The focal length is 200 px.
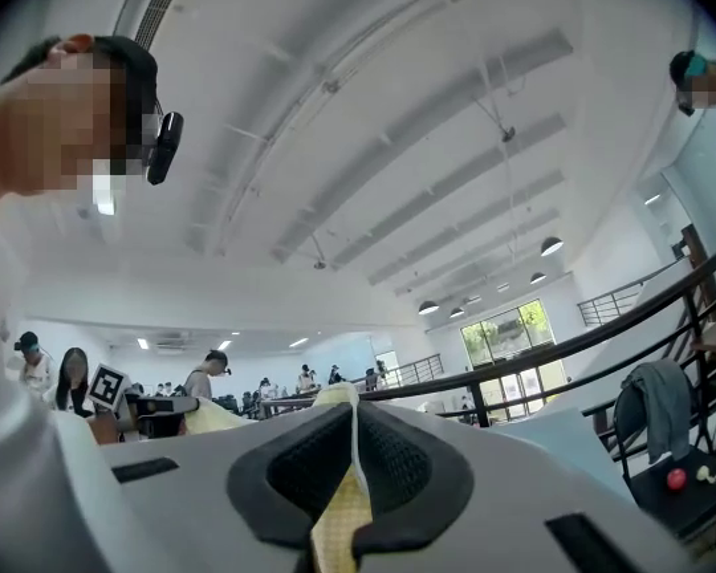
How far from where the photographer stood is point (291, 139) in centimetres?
186.3

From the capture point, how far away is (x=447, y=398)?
680.0 cm

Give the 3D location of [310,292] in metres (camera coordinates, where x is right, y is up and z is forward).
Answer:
(-1.104, -0.133, 4.622)

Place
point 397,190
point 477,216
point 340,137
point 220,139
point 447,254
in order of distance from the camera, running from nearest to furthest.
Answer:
point 220,139, point 340,137, point 397,190, point 477,216, point 447,254

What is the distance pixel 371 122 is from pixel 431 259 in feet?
13.498

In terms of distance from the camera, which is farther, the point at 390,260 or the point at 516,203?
the point at 390,260

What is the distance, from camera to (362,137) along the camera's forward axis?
2.272m

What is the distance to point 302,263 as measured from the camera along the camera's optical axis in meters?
4.406

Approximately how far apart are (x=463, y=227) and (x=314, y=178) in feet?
11.923

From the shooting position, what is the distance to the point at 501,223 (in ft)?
14.353

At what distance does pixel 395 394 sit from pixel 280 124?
8.834 feet

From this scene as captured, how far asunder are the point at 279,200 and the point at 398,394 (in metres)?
2.991

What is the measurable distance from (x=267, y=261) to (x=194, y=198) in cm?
201.2

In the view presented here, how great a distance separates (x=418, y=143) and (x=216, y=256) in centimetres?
376.5

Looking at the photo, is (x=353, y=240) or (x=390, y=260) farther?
(x=390, y=260)

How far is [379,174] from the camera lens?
2715 mm

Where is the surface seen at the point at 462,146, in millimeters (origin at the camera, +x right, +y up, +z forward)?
(1605, 2216, 2620)

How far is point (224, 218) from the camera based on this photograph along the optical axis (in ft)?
8.163

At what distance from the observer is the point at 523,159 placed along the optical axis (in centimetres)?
278.9

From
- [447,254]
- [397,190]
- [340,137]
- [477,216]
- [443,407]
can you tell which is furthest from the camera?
[443,407]

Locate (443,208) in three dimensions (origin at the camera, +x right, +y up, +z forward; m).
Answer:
(1.775, 1.644, 3.908)

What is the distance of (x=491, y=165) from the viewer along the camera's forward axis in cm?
283.3

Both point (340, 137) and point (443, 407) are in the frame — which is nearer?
point (340, 137)
